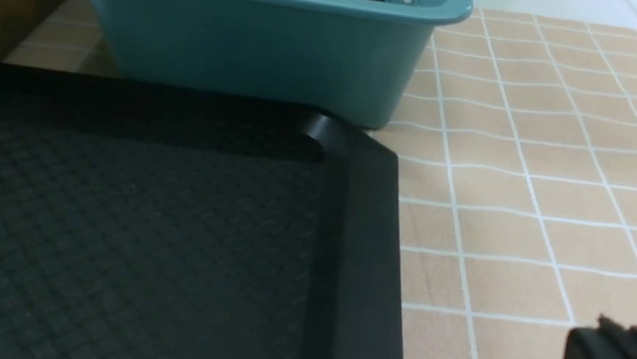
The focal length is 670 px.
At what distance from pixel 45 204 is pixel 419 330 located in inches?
7.38

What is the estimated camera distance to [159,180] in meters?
0.35

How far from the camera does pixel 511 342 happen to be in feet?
0.99

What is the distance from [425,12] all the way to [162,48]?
5.82 inches

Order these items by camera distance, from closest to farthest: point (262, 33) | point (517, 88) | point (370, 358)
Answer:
point (370, 358), point (262, 33), point (517, 88)

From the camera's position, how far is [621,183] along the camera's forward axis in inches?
16.14

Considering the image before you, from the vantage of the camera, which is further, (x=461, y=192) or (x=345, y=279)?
(x=461, y=192)

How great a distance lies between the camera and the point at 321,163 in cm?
38.0

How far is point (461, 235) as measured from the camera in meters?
0.36

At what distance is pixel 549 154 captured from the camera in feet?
1.41

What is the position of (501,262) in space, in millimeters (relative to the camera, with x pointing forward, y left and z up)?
(343, -95, -43)

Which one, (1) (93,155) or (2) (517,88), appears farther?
(2) (517,88)

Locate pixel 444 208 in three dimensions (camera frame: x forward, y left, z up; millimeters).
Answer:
(375, -71, -16)

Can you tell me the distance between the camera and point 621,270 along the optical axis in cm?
34.5

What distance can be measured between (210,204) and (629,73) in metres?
0.37

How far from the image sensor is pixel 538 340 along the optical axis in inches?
11.92

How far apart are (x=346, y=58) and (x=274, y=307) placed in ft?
0.50

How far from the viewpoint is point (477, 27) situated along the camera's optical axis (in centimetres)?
57.6

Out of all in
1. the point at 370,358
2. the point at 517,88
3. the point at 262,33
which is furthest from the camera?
the point at 517,88

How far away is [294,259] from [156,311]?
0.07 meters

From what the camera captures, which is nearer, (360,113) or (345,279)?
(345,279)

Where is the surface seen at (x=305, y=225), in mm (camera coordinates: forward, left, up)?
(339, 6, -23)

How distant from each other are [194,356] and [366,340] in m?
0.07
